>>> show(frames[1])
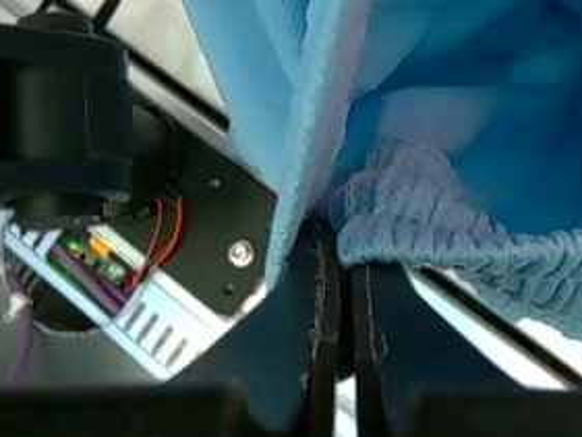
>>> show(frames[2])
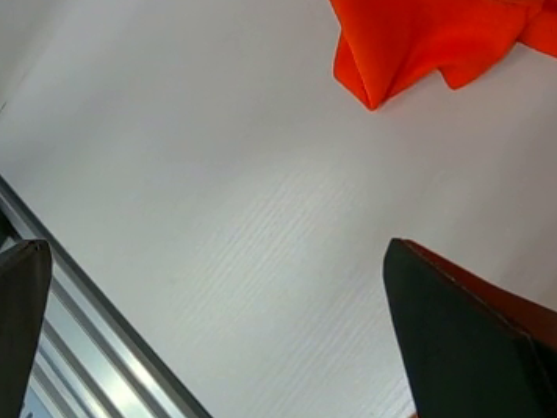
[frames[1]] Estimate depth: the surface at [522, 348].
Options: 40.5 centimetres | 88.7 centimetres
40.5 centimetres
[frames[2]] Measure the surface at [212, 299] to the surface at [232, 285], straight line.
1.8 centimetres
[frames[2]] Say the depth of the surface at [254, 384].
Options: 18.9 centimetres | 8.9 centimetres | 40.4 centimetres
40.4 centimetres
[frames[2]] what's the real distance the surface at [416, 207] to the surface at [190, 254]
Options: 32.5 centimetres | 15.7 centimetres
15.7 centimetres
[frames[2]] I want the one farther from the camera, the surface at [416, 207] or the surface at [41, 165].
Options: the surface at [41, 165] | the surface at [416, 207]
the surface at [41, 165]
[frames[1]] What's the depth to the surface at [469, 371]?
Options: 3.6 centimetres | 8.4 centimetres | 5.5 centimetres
8.4 centimetres
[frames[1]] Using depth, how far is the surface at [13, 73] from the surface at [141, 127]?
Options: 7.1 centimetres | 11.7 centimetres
11.7 centimetres
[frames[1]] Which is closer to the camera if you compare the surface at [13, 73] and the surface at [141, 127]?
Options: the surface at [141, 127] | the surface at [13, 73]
the surface at [13, 73]
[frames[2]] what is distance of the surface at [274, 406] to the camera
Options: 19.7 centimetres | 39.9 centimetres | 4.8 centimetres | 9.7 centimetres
39.9 centimetres
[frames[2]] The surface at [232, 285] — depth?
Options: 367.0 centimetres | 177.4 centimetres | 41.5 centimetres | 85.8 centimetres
41.5 centimetres
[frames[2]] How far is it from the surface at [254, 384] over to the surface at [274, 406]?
1.9 centimetres
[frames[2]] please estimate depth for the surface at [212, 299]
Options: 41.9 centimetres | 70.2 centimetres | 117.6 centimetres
41.9 centimetres
